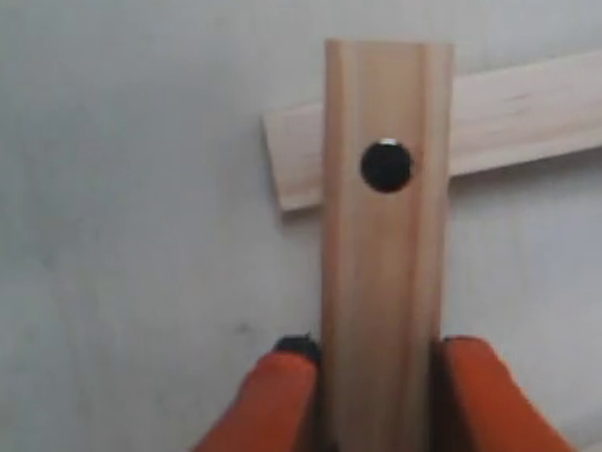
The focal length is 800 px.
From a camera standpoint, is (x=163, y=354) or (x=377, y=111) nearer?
(x=377, y=111)

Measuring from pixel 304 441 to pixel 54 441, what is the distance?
0.075 meters

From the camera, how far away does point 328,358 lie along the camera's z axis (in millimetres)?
109

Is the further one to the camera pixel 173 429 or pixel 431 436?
pixel 173 429

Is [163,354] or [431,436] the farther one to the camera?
[163,354]

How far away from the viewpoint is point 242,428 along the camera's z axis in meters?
0.088

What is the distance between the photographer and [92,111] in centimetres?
13.9

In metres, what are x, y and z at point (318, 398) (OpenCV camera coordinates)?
(0.002, 0.022, 0.104)

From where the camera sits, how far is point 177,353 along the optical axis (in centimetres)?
15.0

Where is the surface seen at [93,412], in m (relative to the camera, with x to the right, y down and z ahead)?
(-0.036, 0.033, 0.150)

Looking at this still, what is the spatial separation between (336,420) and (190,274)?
61 mm

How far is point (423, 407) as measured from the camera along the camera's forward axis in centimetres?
9.4

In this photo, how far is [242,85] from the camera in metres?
0.141

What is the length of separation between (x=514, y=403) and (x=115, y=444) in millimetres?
85

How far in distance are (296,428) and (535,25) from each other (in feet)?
0.304

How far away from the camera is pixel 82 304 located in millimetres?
146

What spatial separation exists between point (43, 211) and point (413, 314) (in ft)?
0.225

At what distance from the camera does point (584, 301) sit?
0.519 ft

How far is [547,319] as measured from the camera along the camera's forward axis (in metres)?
0.158

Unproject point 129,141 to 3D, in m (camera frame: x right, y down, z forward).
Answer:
(-0.029, -0.015, 0.140)
